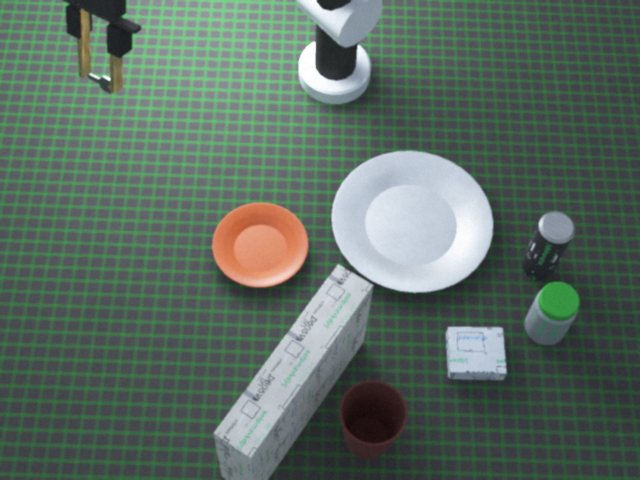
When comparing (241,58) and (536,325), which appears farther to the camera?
(241,58)

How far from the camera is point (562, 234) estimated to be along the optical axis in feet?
4.969

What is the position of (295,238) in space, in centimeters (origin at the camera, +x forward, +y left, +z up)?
(163.7, 3.8, 0.2)

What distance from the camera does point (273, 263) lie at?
1624mm

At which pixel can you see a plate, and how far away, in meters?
[412,221], 1.666 meters

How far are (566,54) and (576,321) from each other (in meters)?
0.511

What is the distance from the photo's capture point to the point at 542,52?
1838 millimetres

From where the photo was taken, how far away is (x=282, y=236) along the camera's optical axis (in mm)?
1647

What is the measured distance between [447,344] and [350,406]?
19.8 cm

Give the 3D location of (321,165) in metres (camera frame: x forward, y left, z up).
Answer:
(1.715, -0.002, 0.122)

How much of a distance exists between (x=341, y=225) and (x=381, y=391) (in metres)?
0.312

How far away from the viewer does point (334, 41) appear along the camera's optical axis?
5.454ft

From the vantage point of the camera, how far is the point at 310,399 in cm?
143.2

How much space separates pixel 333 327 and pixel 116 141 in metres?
0.574

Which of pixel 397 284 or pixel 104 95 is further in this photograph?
pixel 104 95

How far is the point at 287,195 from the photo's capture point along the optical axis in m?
1.687

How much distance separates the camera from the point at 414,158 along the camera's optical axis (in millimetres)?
1705

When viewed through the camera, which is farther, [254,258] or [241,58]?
[241,58]
